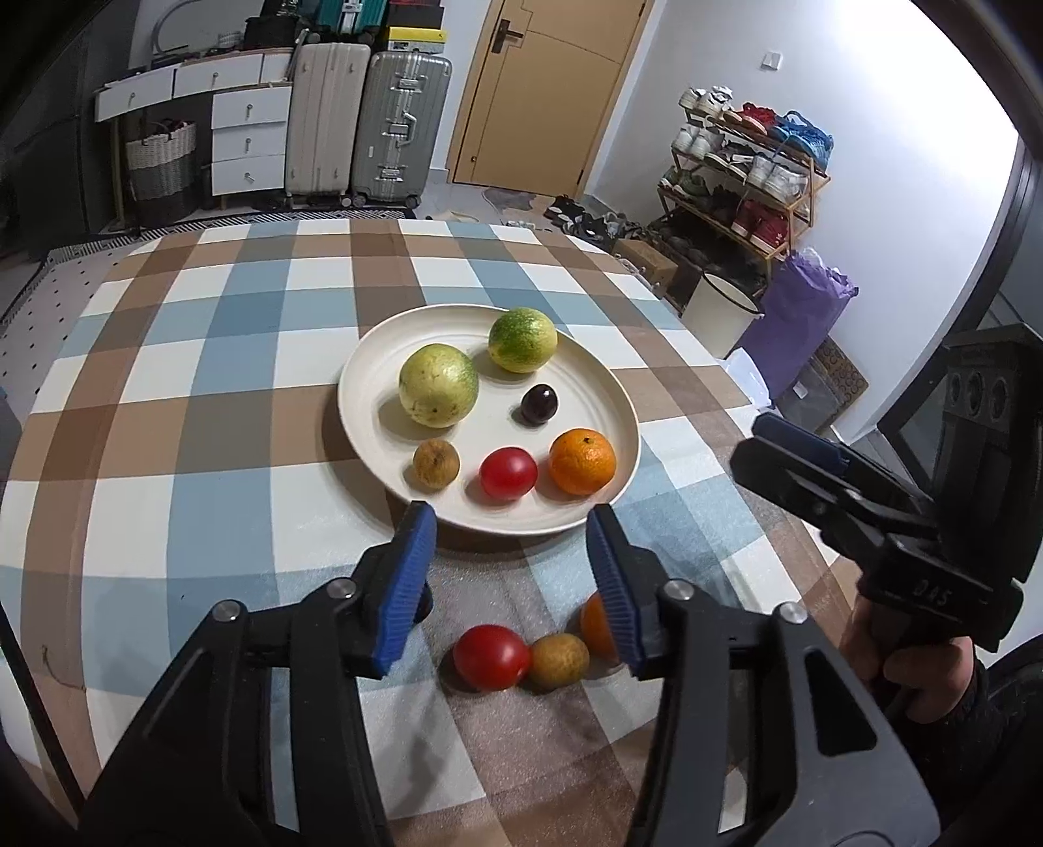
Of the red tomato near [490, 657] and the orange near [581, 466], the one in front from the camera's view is the red tomato.
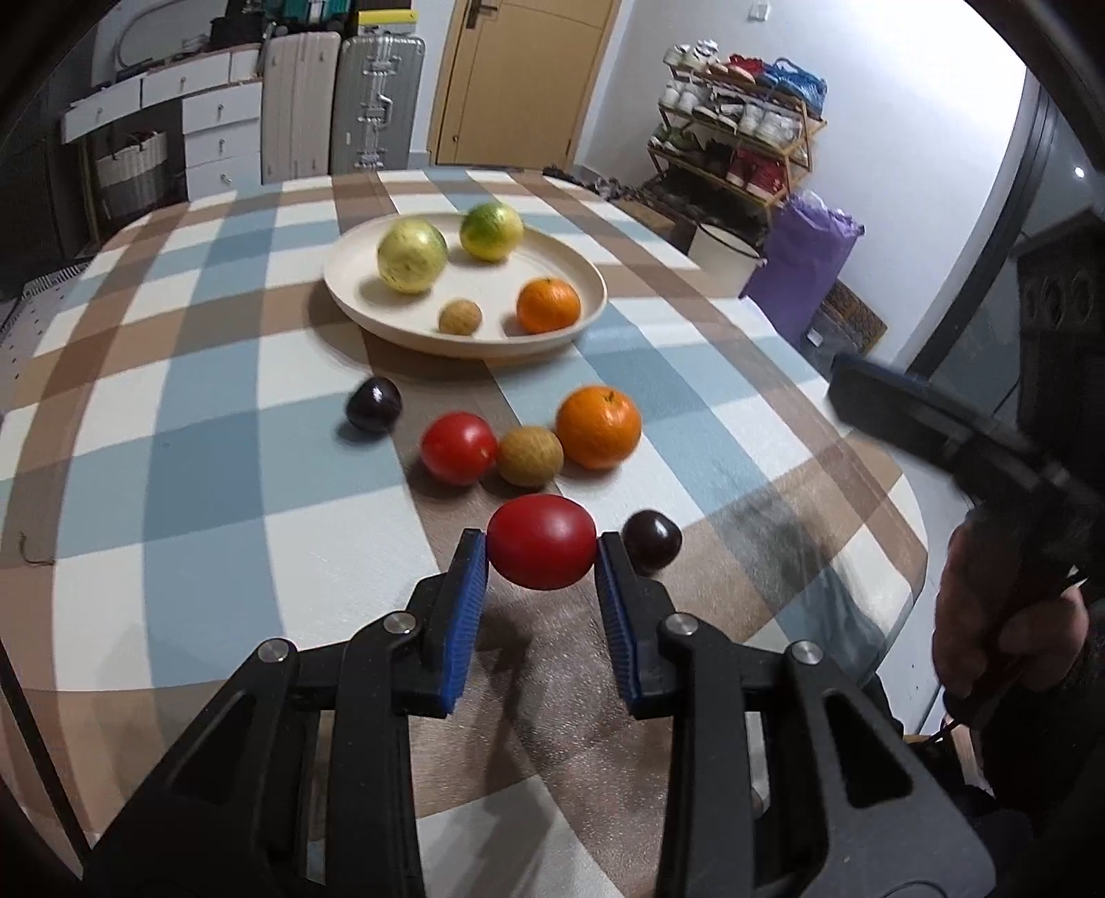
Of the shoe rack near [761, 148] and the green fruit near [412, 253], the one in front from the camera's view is the green fruit.
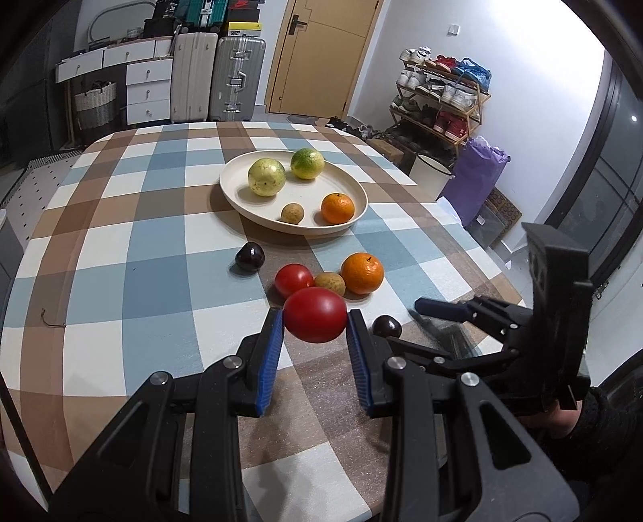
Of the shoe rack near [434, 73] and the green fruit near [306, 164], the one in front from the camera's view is the green fruit.
